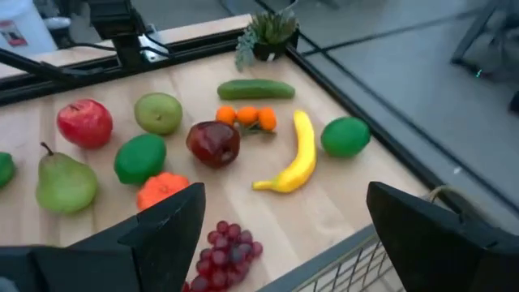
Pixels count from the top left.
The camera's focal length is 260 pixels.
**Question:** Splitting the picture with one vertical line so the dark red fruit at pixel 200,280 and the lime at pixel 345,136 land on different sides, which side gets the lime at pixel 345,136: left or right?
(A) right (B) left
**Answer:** A

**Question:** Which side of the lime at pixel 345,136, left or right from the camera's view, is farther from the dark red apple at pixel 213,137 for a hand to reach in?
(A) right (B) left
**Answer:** A

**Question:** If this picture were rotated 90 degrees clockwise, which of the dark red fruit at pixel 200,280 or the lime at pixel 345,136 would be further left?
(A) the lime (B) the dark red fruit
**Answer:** B

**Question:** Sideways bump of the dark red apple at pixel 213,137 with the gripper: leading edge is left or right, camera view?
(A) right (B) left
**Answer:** B

